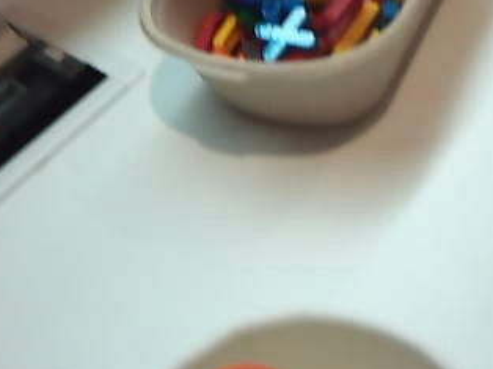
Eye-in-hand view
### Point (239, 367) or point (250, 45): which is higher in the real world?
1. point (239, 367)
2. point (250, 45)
1.

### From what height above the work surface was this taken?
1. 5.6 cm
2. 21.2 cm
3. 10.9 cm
2.

